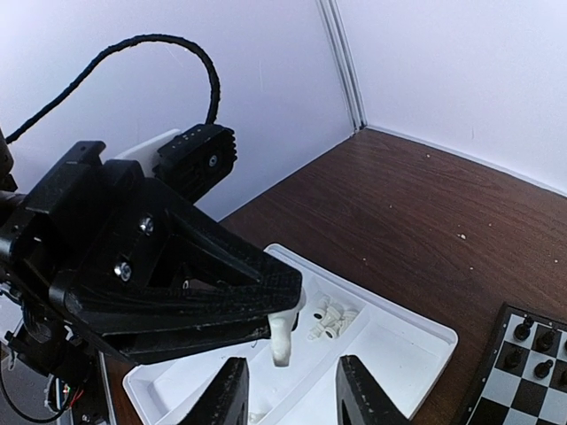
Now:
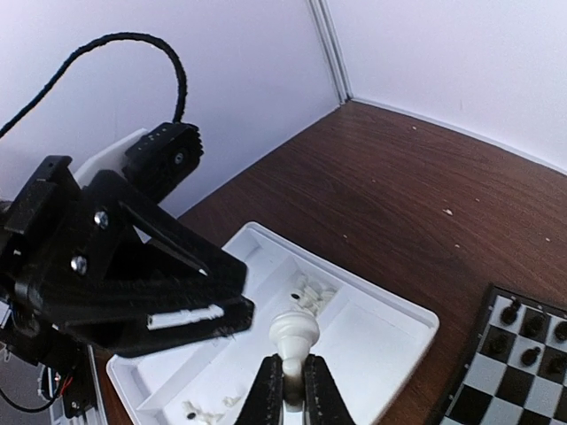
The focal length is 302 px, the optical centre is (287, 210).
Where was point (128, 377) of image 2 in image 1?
[144, 392]
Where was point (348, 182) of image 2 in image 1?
[366, 208]
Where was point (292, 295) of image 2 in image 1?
[315, 315]
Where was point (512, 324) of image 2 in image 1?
[525, 340]
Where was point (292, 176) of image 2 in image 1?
[311, 200]
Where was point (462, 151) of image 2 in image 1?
[474, 178]
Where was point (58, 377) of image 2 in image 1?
[66, 389]
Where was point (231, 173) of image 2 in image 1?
[248, 196]
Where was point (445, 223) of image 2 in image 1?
[459, 247]
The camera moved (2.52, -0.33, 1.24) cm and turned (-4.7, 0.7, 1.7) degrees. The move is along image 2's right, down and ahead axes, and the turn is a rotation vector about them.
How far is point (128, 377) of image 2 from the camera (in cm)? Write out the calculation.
In image 1: (144, 392)
Lens distortion: too large to triangulate
Depth by eye ≈ 29.9 cm
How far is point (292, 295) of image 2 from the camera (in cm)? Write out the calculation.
In image 1: (315, 315)
Lens distortion: small
With the camera's turn undone = (315, 315) rotated by (4.7, -0.7, -1.7) degrees = (313, 287)
Disparity in x = 313 − 292 = 21 px
Pixels from centre = 313 − 287 = 26 px
Depth = (focal length × move right − pixels from centre × move ahead) / disparity = (302 × 2.52 − 26 × 1.24) / 21 = (761.04 − 32.24) / 21 = 728.8 / 21 = 34.7 cm
